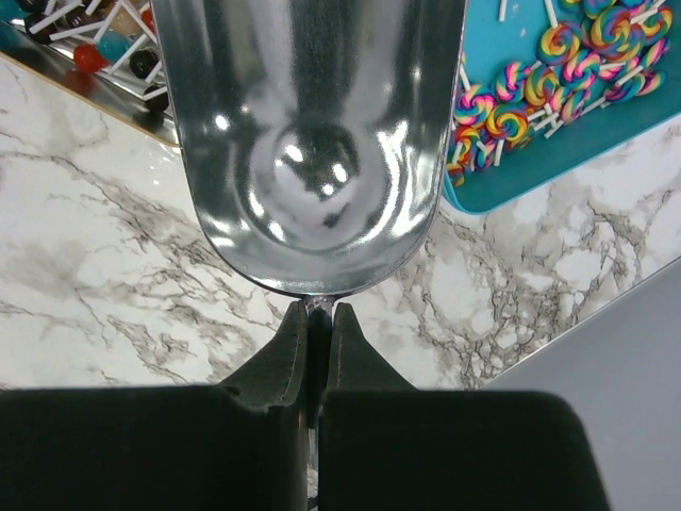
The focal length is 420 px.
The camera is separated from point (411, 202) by 0.100 m.
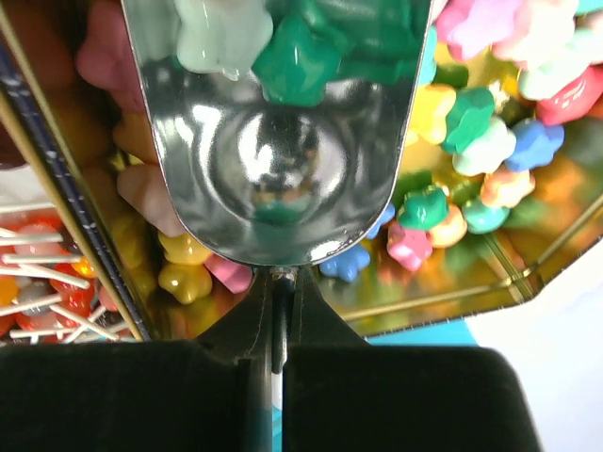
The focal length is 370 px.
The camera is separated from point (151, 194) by 0.110 m.
